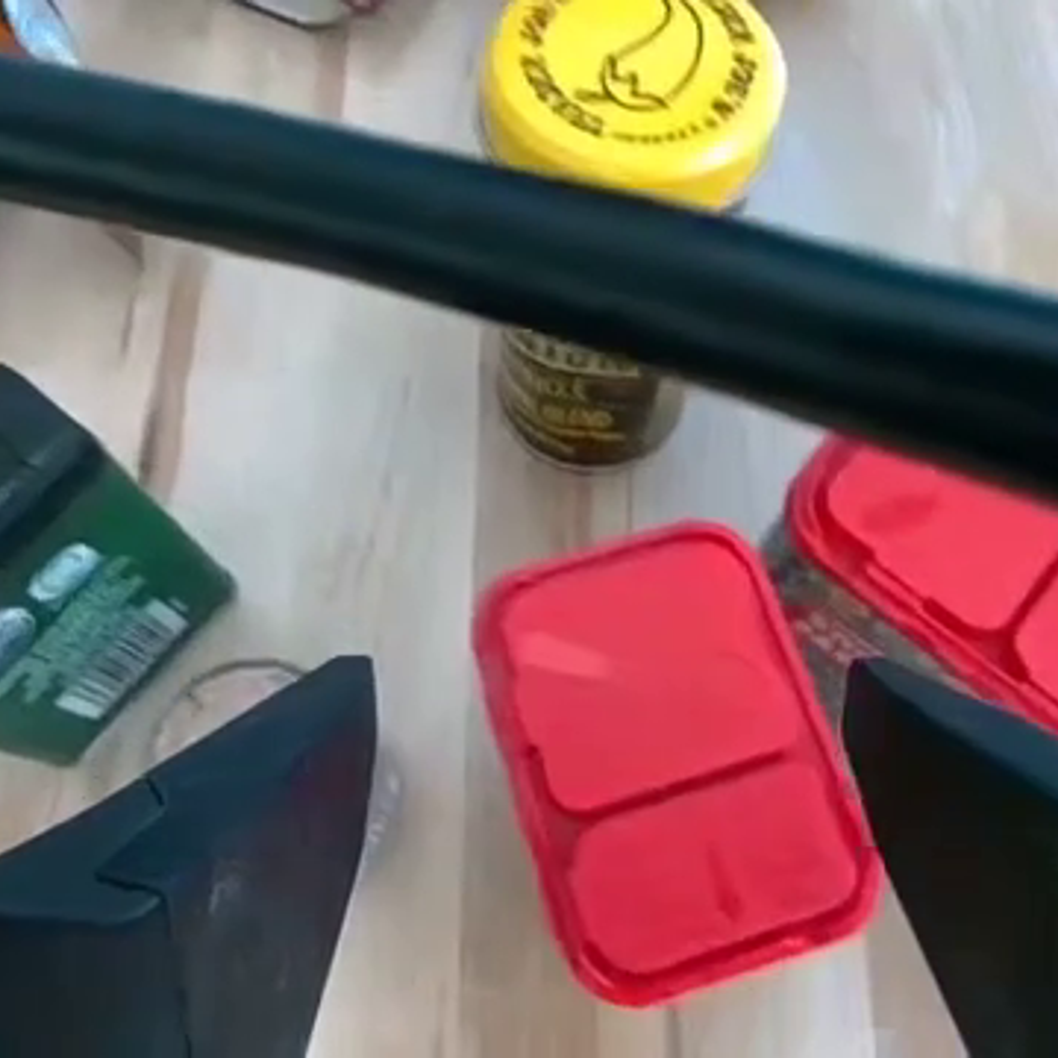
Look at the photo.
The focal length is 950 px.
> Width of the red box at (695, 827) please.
47mm
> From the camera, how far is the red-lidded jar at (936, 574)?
148mm
